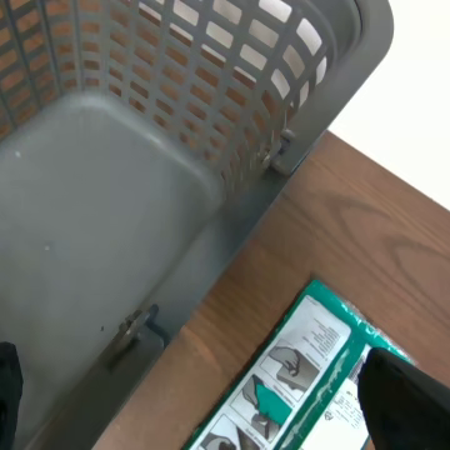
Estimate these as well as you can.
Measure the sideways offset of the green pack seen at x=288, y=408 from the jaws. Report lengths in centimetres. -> right: 9.2cm
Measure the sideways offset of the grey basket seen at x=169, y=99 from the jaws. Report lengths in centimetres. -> left: 2.5cm
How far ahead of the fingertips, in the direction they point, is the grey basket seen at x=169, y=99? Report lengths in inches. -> 14.6in
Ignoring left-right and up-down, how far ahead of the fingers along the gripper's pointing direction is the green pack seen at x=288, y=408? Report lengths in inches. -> 8.0in
